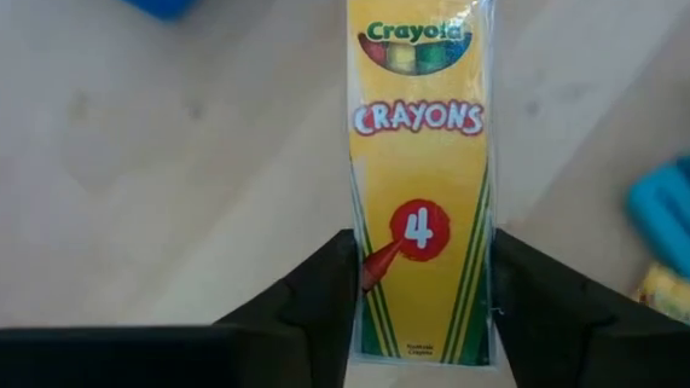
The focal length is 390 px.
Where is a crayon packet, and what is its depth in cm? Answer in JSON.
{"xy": [422, 171], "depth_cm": 10.1}
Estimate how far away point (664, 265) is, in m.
0.147
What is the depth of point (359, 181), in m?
0.103
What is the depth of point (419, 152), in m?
0.102
